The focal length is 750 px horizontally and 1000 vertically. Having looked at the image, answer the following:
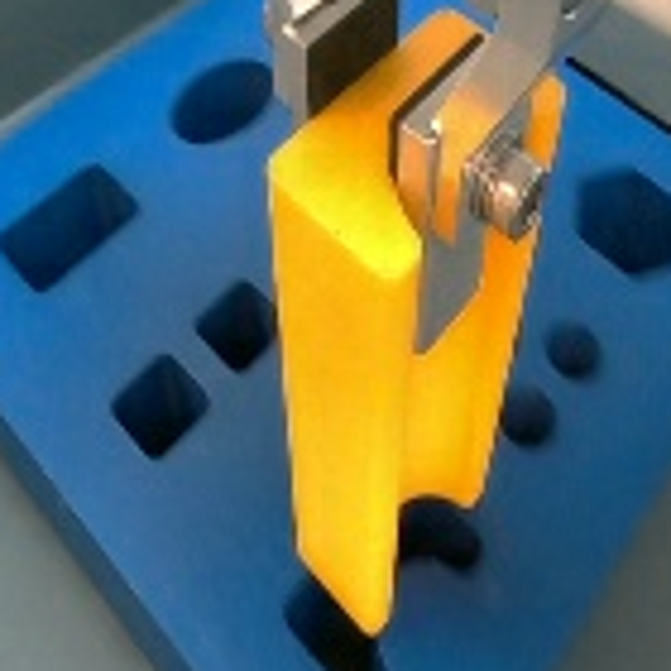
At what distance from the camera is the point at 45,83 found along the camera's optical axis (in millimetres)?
371

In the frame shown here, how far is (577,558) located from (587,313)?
0.069m

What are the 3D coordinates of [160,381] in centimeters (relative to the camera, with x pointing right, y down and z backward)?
(-5.5, 1.1, -23.5)

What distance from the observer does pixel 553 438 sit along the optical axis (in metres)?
0.220

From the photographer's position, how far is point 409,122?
11.3 centimetres

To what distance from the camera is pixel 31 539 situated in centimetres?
25.3

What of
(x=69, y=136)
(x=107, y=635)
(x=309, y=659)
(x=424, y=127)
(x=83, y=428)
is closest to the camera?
(x=424, y=127)

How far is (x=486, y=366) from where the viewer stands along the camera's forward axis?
170 mm

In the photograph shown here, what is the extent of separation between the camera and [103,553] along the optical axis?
198 mm

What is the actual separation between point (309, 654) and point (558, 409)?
0.095m

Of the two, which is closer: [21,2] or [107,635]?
[107,635]

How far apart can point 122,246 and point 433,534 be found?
4.90 inches

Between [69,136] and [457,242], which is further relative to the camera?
[69,136]

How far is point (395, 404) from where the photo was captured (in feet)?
0.439

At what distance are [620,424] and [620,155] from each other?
9.5 cm

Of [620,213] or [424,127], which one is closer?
[424,127]

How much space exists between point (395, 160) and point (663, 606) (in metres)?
0.185

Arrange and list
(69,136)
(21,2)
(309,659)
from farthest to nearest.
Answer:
(21,2)
(69,136)
(309,659)

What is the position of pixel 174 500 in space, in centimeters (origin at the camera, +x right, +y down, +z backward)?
(-4.4, 3.4, -20.5)

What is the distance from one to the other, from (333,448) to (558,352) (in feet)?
0.401

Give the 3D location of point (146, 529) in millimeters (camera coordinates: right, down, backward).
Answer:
(-51, 40, -201)

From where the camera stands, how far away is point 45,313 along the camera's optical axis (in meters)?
0.237

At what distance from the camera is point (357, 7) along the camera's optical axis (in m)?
0.129
